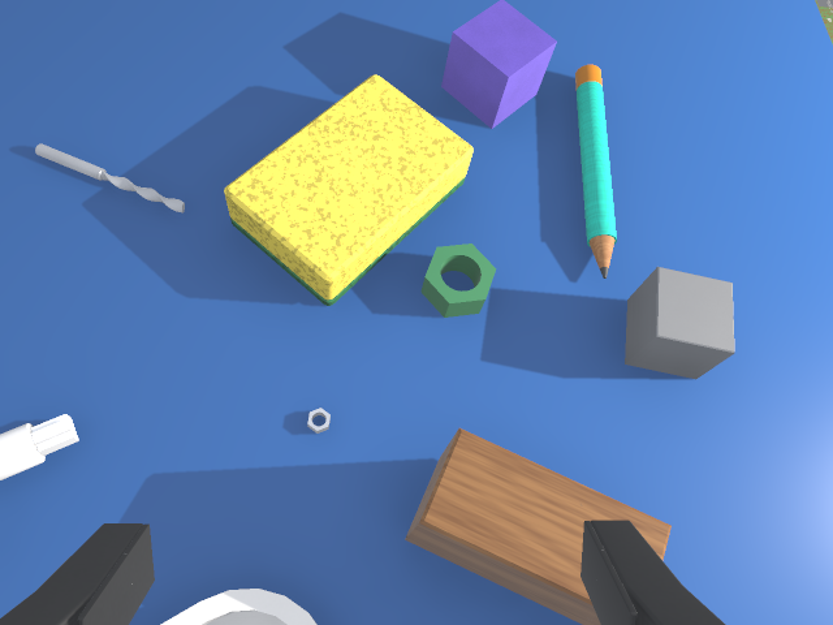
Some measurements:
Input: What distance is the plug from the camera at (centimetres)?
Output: 28.6 cm, roughly.
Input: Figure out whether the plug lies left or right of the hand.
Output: Looks like left.
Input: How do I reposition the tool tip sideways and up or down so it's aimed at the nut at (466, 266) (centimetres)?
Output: Jog 3.9 cm to the right and 1.4 cm up.
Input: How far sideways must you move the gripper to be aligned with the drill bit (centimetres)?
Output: Maybe 14.9 cm to the left.
